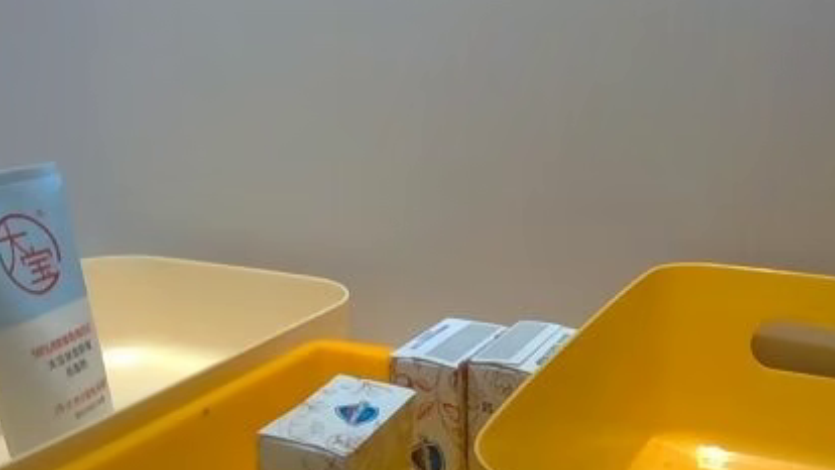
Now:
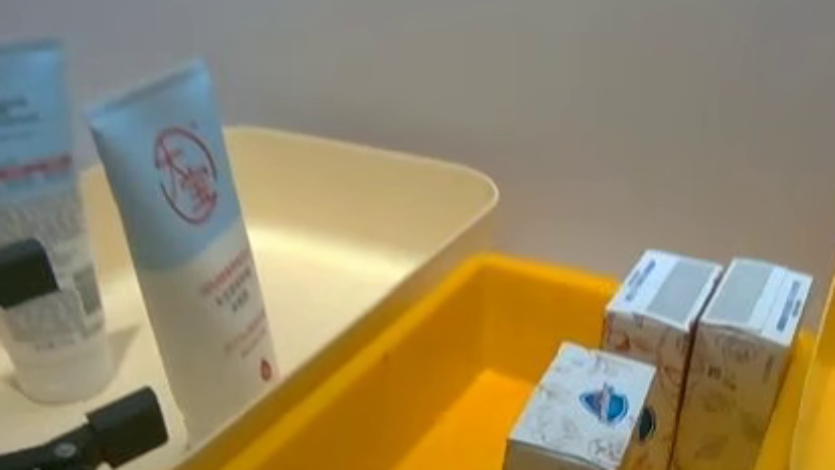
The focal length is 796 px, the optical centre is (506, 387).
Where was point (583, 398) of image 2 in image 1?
[338, 409]
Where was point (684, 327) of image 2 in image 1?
[455, 366]
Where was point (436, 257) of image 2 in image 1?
[274, 339]
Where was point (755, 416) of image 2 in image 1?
hidden
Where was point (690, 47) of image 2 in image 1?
[504, 167]
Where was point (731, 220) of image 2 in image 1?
[557, 314]
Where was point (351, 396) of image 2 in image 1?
[165, 442]
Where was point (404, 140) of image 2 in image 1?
[276, 261]
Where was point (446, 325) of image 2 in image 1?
[277, 396]
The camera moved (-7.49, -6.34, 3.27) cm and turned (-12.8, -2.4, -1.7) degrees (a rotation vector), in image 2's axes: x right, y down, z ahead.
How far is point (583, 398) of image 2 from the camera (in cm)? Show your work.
Match in image 1: (338, 409)
Lens distortion: small
Corrected for the turn = (338, 409) rotated by (12.8, 2.4, 1.7) degrees = (372, 225)
Disparity in x = 372 - 583 = -211 px
Pixels from centre = 372 - 506 = -134 px
Depth = (focal length * move right - pixels from centre * move ahead) / disparity = (796 * (-7.49) - (-134) * 3.27) / (-211) = (-5962.04 - (-438.18)) / (-211) = -5523.86 / (-211) = 26.2 cm
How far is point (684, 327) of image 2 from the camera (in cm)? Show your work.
Match in image 1: (455, 366)
Lens distortion: small
Corrected for the turn = (455, 366) rotated by (12.8, 2.4, 1.7) degrees = (491, 183)
Disparity in x = 491 - 684 = -193 px
Pixels from centre = 491 - 506 = -15 px
Depth = (focal length * move right - pixels from centre * move ahead) / disparity = (796 * (-7.49) - (-15) * 3.27) / (-193) = (-5962.04 - (-49.05)) / (-193) = -5912.99 / (-193) = 30.6 cm
